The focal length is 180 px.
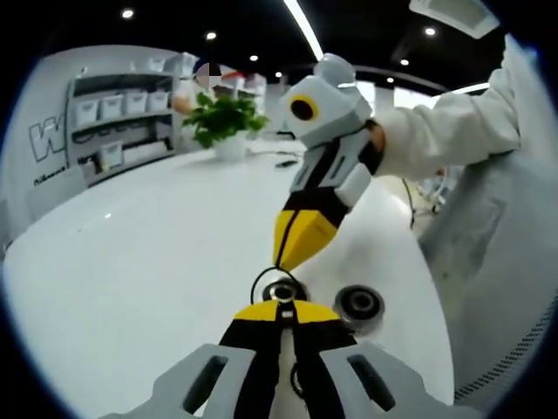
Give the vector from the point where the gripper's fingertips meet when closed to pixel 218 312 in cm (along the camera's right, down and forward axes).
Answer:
(-5.7, 2.2, 1.5)

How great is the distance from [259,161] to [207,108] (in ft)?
1.06

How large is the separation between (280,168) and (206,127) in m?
0.36

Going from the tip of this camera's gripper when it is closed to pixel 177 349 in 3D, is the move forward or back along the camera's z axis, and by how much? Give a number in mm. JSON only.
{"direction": "back", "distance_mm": 23}

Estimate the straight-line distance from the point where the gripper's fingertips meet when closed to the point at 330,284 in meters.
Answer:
0.06

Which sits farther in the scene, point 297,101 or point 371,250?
point 371,250

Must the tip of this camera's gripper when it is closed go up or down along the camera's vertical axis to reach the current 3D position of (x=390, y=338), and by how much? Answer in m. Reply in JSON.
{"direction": "down", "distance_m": 0.038}

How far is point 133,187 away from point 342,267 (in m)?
0.62

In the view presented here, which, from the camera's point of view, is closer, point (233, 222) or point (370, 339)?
point (370, 339)

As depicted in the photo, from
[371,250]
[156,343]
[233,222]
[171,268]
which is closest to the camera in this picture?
[156,343]

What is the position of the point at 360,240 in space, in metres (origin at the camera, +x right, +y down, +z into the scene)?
(0.102, 0.034, 0.230)

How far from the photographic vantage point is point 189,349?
95 millimetres

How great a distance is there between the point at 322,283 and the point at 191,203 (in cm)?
28.3

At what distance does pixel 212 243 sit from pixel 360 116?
21.3 centimetres

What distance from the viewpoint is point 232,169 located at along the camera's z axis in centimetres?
58.5

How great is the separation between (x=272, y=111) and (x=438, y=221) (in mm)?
5262

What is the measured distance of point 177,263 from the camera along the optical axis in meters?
0.18

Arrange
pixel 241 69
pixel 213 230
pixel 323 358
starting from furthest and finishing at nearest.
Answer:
pixel 241 69 > pixel 213 230 > pixel 323 358

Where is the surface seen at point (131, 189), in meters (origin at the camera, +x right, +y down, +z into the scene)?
(-0.471, -0.077, 0.429)

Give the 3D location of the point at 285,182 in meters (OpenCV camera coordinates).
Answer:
(0.006, -0.080, 0.454)

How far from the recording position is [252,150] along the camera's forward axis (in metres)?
0.98

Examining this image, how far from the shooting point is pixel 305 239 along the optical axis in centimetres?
12.8

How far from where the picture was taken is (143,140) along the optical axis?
194.7 centimetres

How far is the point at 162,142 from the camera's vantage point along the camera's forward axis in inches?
79.73

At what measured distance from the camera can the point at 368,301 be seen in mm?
120

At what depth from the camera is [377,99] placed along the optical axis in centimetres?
388.9
